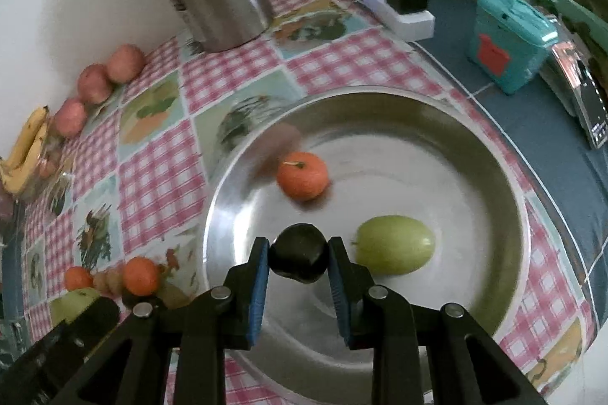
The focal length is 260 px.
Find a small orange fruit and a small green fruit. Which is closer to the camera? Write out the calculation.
Small orange fruit: pixel (302, 177), depth ≈ 17.7 cm
Small green fruit: pixel (392, 245), depth ≈ 13.6 cm
Compare the depths: 13.6 < 17.7
Closer to the camera: small green fruit
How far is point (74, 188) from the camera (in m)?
0.29
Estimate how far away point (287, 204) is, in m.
0.20
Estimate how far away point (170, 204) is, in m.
0.23
